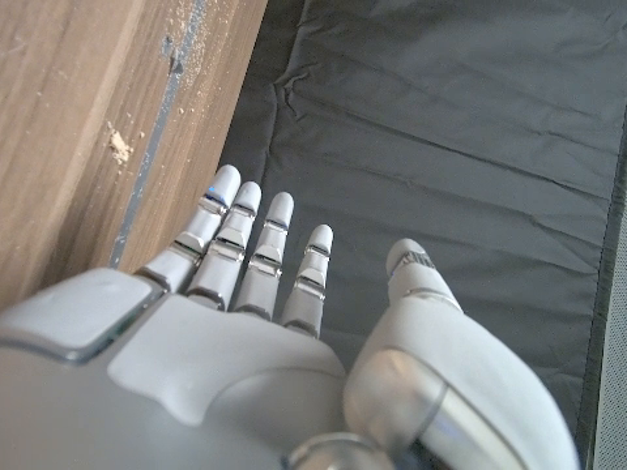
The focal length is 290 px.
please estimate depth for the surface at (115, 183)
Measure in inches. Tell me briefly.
In this image, the depth of the surface at (115, 183) is roughly 7.7 inches.
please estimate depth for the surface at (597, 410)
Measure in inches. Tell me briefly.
In this image, the depth of the surface at (597, 410) is roughly 25.5 inches.
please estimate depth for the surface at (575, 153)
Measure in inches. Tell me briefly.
In this image, the depth of the surface at (575, 153) is roughly 27.3 inches.
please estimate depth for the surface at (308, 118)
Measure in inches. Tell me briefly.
In this image, the depth of the surface at (308, 118) is roughly 22.2 inches.
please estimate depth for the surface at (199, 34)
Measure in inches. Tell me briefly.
In this image, the depth of the surface at (199, 34) is roughly 10.9 inches.
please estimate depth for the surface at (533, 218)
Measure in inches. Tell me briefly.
In this image, the depth of the surface at (533, 218) is roughly 25.8 inches.
